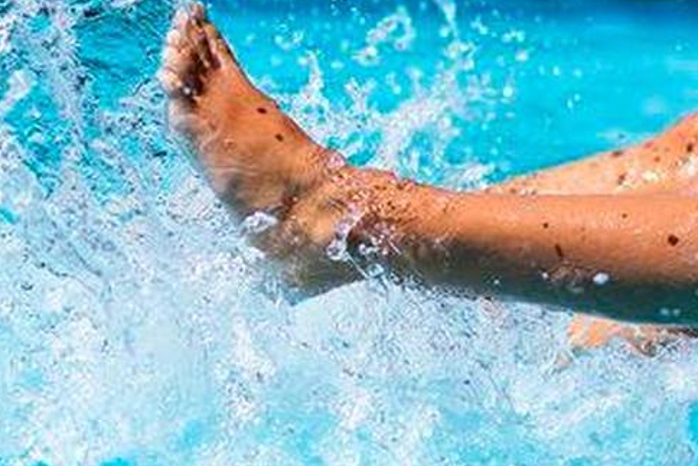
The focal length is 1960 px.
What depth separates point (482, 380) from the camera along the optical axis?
234 cm

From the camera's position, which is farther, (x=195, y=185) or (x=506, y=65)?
(x=506, y=65)

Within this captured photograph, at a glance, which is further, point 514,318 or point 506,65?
point 506,65

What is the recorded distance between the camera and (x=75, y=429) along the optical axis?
226 cm

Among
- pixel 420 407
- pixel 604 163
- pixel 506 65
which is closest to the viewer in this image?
pixel 420 407

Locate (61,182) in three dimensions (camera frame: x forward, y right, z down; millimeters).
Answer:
(2432, -359, -63)

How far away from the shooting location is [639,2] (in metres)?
6.68

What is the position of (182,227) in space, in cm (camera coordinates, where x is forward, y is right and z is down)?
(237, -20, -1)

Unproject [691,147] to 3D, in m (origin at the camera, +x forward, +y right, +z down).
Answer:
(2.68, 0.46, -0.12)

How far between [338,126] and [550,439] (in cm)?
115

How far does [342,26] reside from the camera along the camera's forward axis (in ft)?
18.4

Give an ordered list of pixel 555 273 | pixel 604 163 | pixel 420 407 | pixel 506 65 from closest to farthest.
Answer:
1. pixel 555 273
2. pixel 420 407
3. pixel 604 163
4. pixel 506 65

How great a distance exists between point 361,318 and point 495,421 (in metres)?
0.20

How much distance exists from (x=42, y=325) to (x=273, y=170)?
0.46m

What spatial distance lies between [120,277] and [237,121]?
37 cm

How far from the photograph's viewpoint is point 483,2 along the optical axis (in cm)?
619

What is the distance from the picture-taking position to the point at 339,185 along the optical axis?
6.81 ft

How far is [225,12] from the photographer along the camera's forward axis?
5.51m

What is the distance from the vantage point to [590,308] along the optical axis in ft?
6.44

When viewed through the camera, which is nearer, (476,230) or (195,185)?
(476,230)

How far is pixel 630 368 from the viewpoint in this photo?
2.37m

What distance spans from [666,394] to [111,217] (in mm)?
702

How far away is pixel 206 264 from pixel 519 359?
1.33ft
